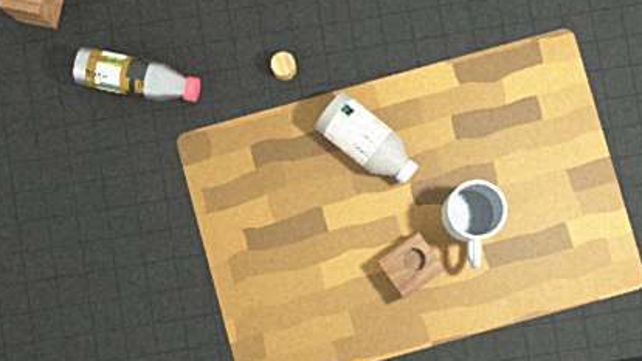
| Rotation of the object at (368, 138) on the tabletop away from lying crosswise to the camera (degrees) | 39° |
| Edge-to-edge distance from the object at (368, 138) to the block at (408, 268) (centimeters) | 6.4 cm |
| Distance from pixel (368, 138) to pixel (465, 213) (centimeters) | 16.5 cm |
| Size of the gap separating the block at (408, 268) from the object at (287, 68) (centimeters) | 26.4 cm |
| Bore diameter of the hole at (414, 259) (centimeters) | 2.9 cm |
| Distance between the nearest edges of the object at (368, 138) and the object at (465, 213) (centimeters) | 5.5 cm |
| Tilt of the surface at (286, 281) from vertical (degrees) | 90° |
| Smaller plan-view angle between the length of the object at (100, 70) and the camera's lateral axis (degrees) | 12° |
